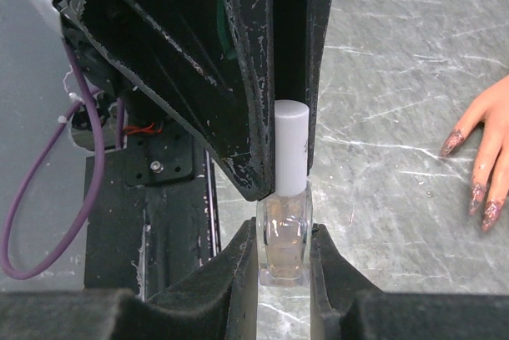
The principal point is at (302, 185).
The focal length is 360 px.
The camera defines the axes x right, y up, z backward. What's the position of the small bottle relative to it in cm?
(-0.6, -0.8, -12.5)

